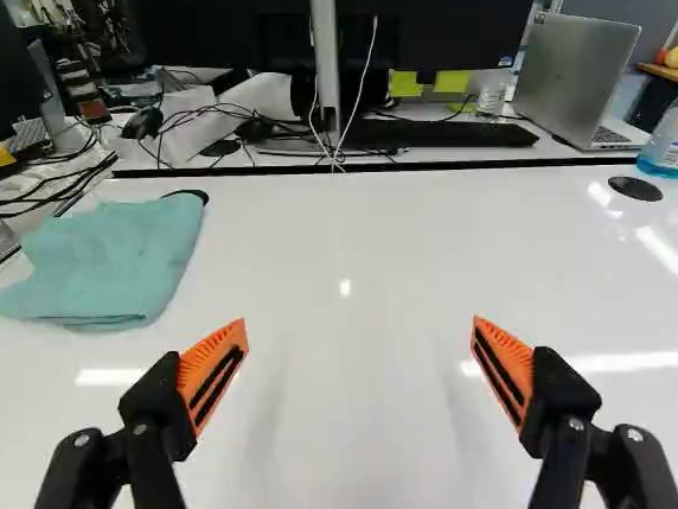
How far back from the lens is the white-topped table at (x=336, y=247)? I need it in metres.
0.396
what depth is the surface at (x=628, y=303) at
I need it in metres.
0.306
Range to the surface at (x=85, y=478)? I need it in metres.
0.093
Is the surface at (x=351, y=406) more remote from the camera than the surface at (x=519, y=360)?
Yes.
Is the surface at (x=95, y=175) less than 0.4m out from the lens?
No.
How far back from the lens is the surface at (x=628, y=281)? I need it in metres.
0.329
Camera distance of the surface at (x=158, y=281)? I need it in metres.
0.342
